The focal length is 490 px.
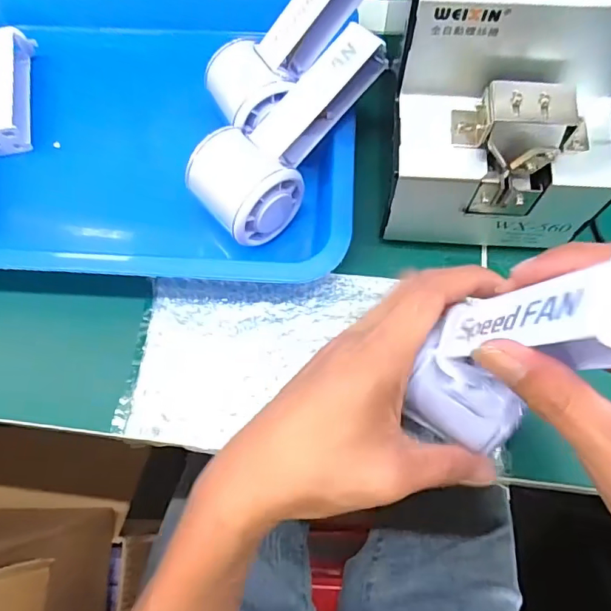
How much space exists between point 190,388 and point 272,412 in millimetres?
80

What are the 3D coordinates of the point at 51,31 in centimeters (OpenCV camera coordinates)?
(-22.1, -23.8, 42.4)

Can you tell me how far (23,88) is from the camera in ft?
1.255

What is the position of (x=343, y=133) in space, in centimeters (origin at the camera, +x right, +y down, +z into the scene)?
(2.6, -11.8, 33.4)

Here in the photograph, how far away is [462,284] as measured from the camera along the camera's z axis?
0.238m

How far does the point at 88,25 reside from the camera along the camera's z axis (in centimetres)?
44.4

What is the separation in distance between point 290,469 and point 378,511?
0.401m

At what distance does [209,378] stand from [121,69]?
0.312 meters

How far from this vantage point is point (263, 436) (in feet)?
0.780

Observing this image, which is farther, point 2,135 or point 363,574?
point 363,574

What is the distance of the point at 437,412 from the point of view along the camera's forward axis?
0.250 m

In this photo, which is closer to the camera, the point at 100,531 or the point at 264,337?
the point at 264,337

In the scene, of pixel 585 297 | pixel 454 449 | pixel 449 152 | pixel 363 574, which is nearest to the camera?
pixel 585 297

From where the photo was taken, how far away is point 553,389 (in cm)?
17.3

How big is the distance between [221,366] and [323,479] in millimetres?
116

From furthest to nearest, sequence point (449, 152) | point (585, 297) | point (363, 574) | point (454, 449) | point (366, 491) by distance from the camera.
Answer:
point (363, 574) > point (449, 152) > point (454, 449) > point (366, 491) > point (585, 297)

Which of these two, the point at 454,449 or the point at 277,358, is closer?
the point at 454,449

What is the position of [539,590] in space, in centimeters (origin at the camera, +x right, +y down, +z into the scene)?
(30.9, 37.7, 64.3)

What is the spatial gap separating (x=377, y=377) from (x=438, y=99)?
6.65 inches

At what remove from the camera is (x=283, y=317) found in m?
0.317

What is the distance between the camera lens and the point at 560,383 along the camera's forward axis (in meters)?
0.172

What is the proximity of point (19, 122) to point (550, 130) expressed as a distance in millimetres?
363

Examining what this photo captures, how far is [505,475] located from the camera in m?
0.280
